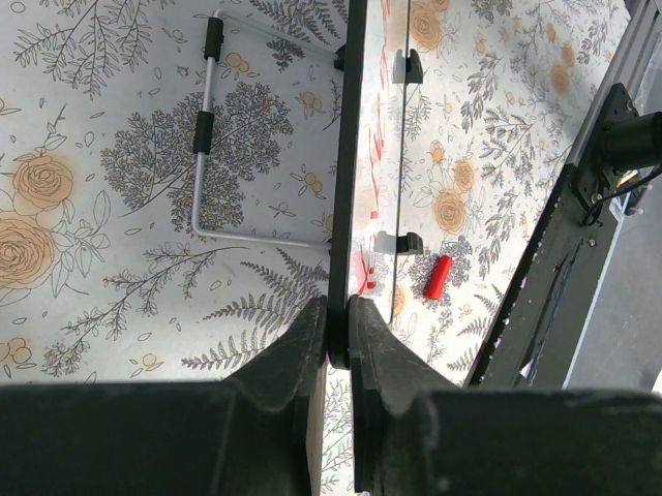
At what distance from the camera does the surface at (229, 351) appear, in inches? ~11.5 inches.
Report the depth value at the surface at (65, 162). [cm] ~25.1 centimetres.
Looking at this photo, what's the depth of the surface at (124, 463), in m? ~0.031 metres.
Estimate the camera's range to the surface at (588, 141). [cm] ~53.6 centimetres.
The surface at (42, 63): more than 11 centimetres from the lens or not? Yes.
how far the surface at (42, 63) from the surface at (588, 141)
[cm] ~55.7 centimetres.
